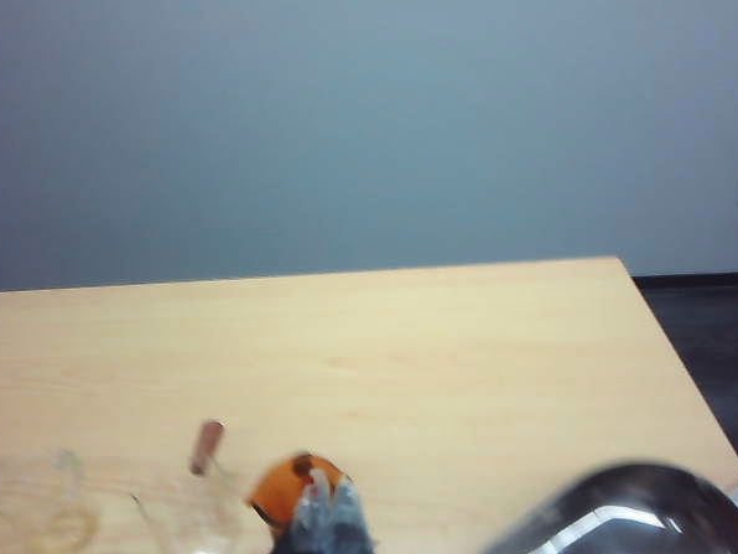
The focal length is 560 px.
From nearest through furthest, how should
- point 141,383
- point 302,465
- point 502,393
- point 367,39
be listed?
point 302,465, point 502,393, point 141,383, point 367,39

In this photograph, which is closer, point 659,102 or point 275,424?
point 275,424

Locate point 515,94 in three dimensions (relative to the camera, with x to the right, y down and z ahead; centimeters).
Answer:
(42.9, -53.2, 163.8)

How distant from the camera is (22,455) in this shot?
538mm

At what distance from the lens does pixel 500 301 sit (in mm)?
663

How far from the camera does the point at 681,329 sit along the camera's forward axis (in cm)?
178.1

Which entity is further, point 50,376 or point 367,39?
point 367,39

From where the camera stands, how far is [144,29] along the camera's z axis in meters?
1.583

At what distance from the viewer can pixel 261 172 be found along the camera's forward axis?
1.797m

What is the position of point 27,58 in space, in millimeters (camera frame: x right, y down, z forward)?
(-986, -631, 1658)

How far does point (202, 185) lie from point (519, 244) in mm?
1068

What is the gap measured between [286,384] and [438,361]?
6.25 inches

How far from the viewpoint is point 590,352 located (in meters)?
0.566

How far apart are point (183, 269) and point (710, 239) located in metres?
1.797

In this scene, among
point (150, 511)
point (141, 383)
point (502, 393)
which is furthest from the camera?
point (141, 383)

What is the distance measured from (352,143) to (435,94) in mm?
287

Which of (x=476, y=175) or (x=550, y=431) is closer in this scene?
(x=550, y=431)

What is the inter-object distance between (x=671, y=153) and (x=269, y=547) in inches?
68.16

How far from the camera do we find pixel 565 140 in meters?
1.707

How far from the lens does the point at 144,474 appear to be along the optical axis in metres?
0.499

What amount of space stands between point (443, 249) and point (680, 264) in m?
0.807

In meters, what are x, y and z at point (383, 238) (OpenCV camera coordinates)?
(0.048, -0.129, 1.893)

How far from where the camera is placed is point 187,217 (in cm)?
190.4
